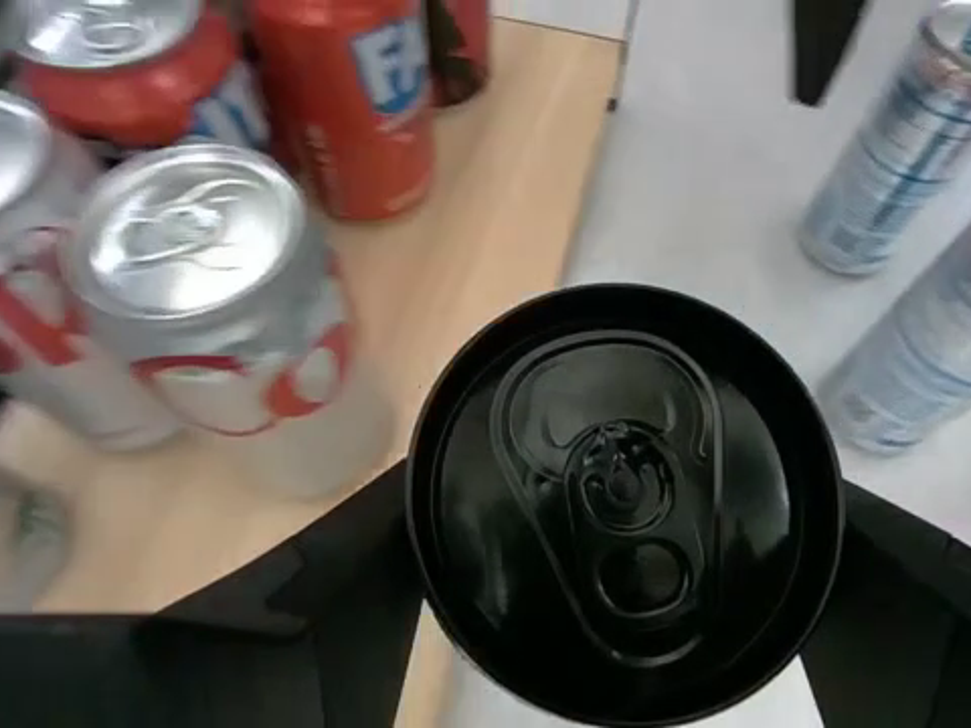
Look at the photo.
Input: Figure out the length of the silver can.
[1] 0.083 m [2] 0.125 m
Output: 2
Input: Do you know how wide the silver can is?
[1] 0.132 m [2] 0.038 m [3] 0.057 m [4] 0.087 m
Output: 3
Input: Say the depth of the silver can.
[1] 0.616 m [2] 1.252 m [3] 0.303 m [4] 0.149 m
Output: 4
